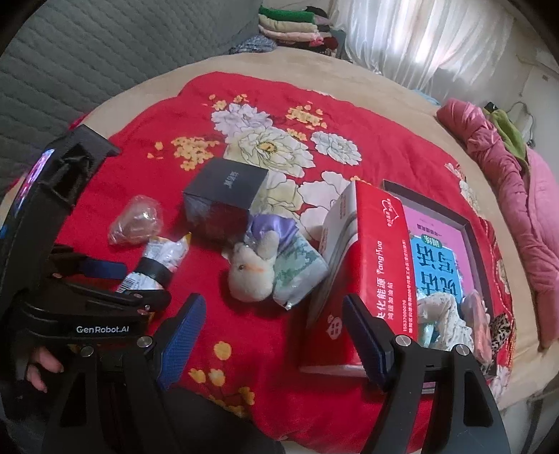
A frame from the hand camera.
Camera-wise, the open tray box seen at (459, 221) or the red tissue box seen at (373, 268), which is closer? the red tissue box
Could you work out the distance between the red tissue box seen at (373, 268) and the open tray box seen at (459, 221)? 336 millimetres
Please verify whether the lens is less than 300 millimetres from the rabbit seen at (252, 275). yes
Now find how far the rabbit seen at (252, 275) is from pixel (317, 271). 55 millimetres
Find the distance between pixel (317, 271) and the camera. 179 millimetres
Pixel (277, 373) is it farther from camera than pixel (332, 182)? no
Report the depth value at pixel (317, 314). 179 millimetres
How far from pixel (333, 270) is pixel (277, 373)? 108 millimetres
